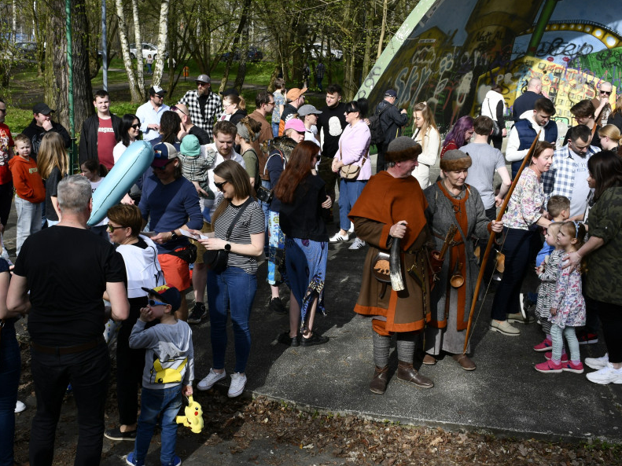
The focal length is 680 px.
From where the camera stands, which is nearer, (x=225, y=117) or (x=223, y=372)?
(x=223, y=372)

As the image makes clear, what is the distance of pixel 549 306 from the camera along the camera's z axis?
19.0 ft

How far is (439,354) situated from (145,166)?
9.59ft

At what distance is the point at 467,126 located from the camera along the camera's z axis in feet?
25.6

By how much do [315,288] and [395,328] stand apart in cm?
106

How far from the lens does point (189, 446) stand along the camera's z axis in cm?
467

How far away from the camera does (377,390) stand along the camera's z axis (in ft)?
17.3

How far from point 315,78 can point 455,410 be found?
1177 inches

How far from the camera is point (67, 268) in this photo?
3454 millimetres

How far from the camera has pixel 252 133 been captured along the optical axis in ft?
27.0

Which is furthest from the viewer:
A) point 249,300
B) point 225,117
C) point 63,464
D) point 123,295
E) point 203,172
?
point 225,117

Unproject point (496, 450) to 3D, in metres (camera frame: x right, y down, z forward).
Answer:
(1.27, 1.49, 4.72)

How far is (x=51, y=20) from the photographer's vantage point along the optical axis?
12.1 metres

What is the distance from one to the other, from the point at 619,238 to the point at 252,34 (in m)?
27.8

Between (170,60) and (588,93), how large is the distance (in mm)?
19567

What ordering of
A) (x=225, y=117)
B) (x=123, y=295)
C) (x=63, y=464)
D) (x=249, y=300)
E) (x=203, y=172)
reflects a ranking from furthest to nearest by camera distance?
(x=225, y=117) > (x=203, y=172) > (x=249, y=300) > (x=63, y=464) > (x=123, y=295)

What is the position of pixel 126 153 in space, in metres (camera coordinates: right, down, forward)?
(-1.42, -0.61, 5.14)

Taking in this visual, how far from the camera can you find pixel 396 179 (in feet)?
16.7

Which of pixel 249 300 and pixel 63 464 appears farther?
pixel 249 300

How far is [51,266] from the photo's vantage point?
345 cm

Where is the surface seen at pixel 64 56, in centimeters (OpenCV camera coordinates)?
(-450, -323, 1215)

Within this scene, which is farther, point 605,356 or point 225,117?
point 225,117

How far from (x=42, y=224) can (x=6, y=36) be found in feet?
38.9
